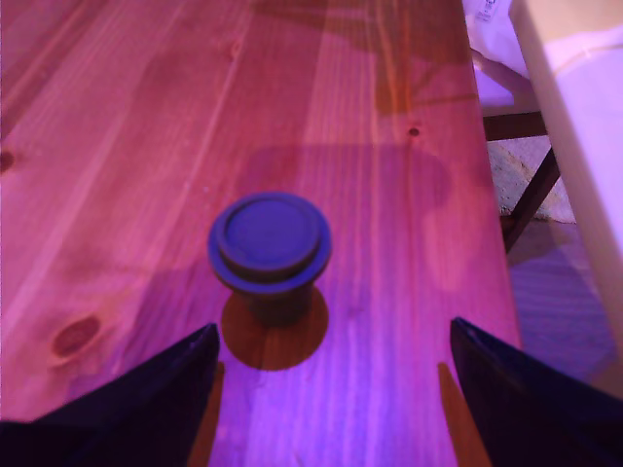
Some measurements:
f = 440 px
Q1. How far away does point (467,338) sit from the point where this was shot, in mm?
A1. 112 millimetres

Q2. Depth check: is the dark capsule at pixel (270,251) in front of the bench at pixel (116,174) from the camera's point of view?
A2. Yes

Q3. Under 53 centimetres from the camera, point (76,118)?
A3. Yes

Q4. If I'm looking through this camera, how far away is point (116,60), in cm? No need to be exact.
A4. 24 centimetres

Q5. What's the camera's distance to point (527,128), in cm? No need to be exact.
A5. 71 centimetres

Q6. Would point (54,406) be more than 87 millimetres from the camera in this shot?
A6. Yes

